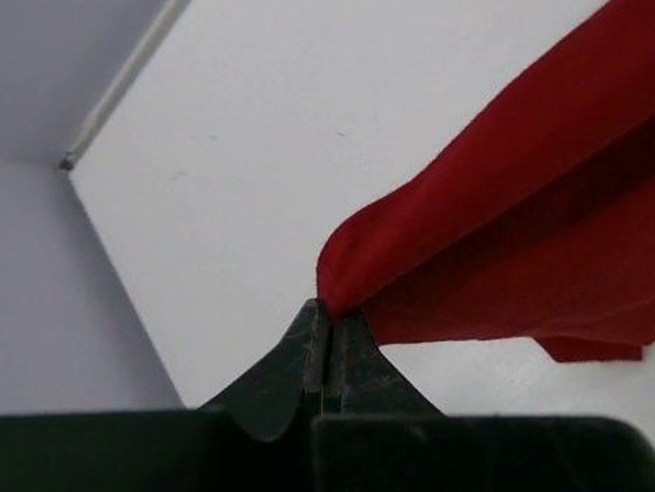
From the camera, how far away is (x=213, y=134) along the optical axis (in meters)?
0.533

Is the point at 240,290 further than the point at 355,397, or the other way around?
the point at 240,290

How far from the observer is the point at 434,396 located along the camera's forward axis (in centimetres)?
38.7

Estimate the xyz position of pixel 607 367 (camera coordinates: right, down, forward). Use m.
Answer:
(0.171, 0.074, 0.328)

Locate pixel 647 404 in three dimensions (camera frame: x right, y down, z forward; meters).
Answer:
(0.188, 0.093, 0.314)

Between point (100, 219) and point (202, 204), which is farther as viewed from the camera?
point (100, 219)

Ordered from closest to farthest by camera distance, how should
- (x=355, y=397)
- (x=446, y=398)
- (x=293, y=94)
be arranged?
(x=355, y=397), (x=446, y=398), (x=293, y=94)

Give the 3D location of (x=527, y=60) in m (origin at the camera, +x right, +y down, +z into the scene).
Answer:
(0.137, -0.127, 0.371)

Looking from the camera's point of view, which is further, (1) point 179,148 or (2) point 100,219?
(2) point 100,219

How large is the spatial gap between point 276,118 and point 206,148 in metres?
0.086

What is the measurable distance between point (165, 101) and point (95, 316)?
0.227 meters

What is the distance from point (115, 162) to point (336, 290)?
1.757ft

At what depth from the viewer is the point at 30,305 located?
525 mm

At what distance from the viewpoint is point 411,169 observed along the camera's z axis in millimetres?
414

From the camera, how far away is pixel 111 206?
0.608 m

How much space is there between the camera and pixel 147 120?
589mm

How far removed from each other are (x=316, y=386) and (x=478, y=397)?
0.311 meters

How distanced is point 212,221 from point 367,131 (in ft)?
0.575

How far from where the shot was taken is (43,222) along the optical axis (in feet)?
1.992

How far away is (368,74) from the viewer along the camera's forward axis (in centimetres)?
44.3

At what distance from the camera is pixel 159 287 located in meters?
0.553

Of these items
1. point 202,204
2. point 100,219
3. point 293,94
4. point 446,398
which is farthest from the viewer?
point 100,219

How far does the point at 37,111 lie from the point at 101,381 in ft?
1.012
